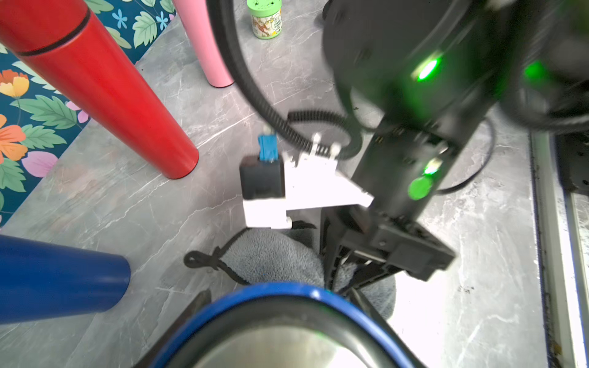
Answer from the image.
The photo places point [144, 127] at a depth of 22.6 centimetres.
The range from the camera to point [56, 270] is 18.6 centimetres.
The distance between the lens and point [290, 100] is 36.4 centimetres.
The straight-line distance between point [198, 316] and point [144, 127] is 22.5 centimetres.
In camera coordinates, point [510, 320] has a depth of 21.3 centimetres.
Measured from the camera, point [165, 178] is 32.1 centimetres away.
